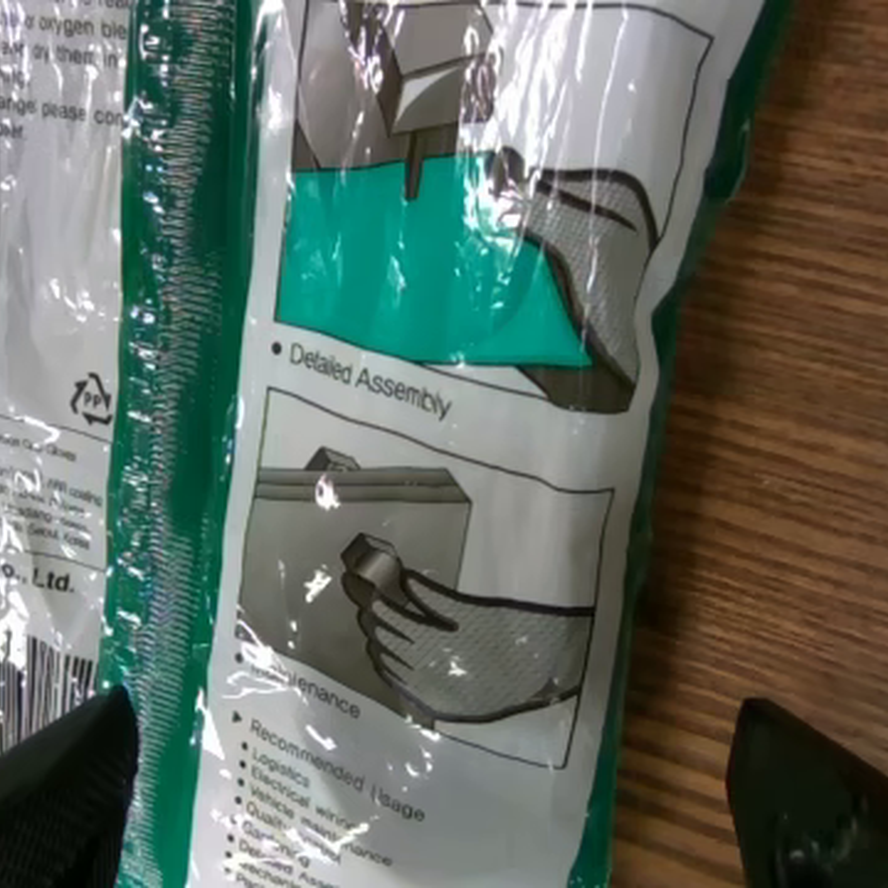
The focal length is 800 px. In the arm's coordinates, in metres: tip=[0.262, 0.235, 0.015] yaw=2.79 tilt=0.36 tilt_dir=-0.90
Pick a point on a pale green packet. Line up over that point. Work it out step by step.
Pale green packet: pixel (435, 173)
Where the gripper would land: (451, 696)
Error right in the picture ~ -0.002 m
Error up in the picture ~ 0.064 m
Picture right, in the arm's axes = (cos(yaw), sin(yaw)) = (cos(2.79), sin(2.79)) = (-0.939, 0.344)
Picture up, in the arm's axes = (-sin(yaw), cos(yaw)) = (-0.344, -0.939)
Move = error right * picture right + error up * picture up = -0.002 * (-0.939, 0.344) + 0.064 * (-0.344, -0.939) = (-0.020, -0.061) m
Goal = tip + move = (0.262, 0.235) + (-0.020, -0.061) = (0.242, 0.174) m
Distance to move = sqrt((-0.020)**2 + (-0.061)**2) = 0.064 m
Lined up before moving (within 0.02 m)? 0.064 >= 0.02, so no
